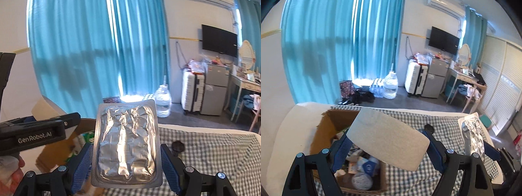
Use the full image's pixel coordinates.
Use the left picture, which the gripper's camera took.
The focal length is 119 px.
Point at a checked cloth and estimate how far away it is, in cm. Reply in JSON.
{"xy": [213, 168], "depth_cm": 32.7}
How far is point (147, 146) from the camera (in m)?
0.103
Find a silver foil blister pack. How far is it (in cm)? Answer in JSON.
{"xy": [126, 148], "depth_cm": 10.2}
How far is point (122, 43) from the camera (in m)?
1.794
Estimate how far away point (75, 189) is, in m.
0.063
